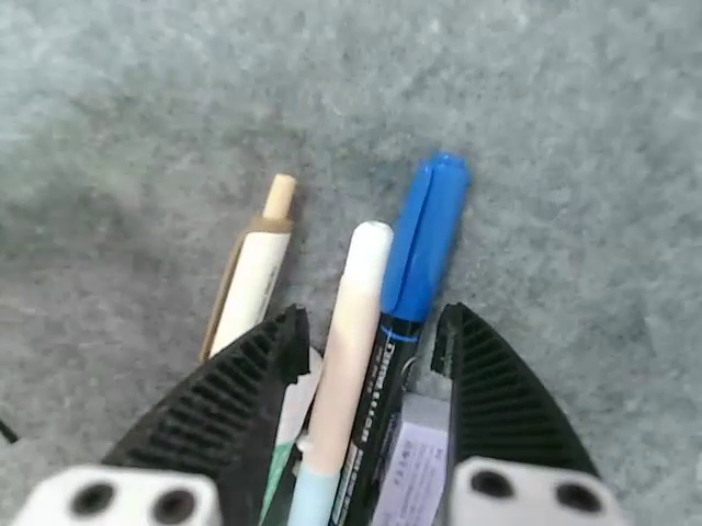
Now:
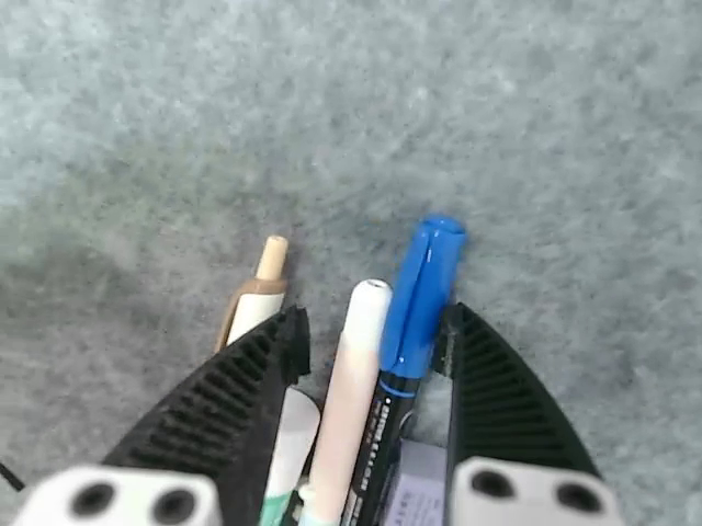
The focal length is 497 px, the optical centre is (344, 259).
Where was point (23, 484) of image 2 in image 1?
[17, 437]
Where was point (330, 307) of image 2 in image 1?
[337, 251]
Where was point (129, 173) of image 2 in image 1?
[136, 110]
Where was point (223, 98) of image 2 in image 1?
[233, 31]
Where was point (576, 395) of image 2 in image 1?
[584, 346]
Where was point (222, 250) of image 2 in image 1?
[228, 190]
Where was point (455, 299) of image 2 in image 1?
[464, 245]
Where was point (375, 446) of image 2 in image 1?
[376, 395]
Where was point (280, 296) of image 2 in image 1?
[286, 236]
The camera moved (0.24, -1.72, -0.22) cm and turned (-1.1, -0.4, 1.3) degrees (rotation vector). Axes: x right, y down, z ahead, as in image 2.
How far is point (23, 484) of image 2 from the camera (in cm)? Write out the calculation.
Match in image 1: (17, 437)
Lens distortion: small
Without the rotation = (17, 437) rotated by (1.1, 0.4, -1.3) degrees = (28, 433)
Disparity in y = 433 - 484 = -51 px
Pixels from centre = 433 - 259 = 174 px
Depth = (focal length × move down - pixels from centre × move ahead) / disparity = (497 × (-1.72) - 174 × (-0.22)) / (-51) = (-854.84 - (-38.28)) / (-51) = -816.56 / (-51) = 16.0 cm
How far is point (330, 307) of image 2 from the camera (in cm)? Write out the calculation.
Match in image 1: (337, 251)
Lens distortion: small
Without the rotation = (337, 251) rotated by (1.1, 0.4, -1.3) degrees = (340, 242)
Disparity in y = 242 - 307 = -65 px
Pixels from centre = 242 - 259 = -17 px
Depth = (focal length × move down - pixels from centre × move ahead) / disparity = (497 × (-1.72) - (-17) × (-0.22)) / (-65) = (-854.84 - 3.74) / (-65) = -858.58 / (-65) = 13.2 cm
